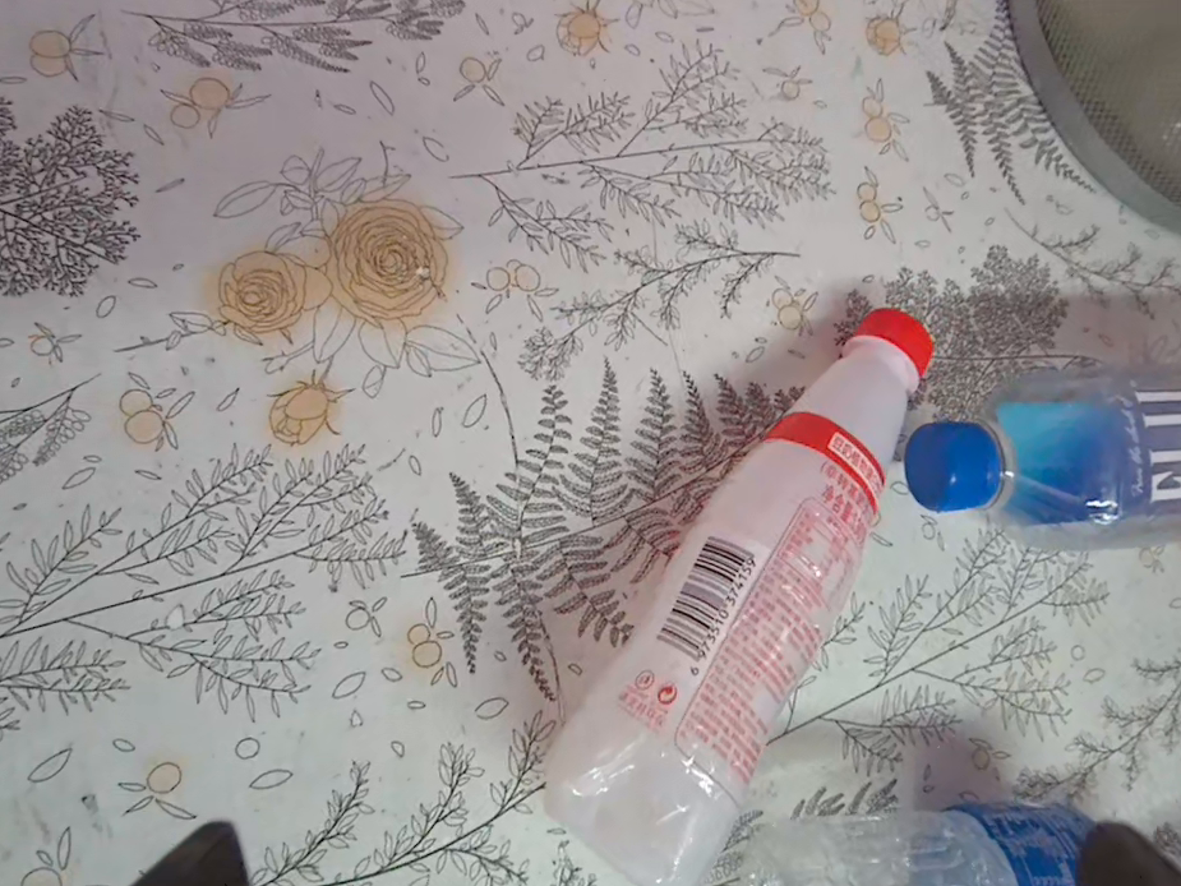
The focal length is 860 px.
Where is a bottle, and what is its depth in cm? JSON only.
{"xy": [651, 765], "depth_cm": 23.2}
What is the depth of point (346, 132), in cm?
30.1
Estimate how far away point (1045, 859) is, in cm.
27.0
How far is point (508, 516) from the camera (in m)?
0.292
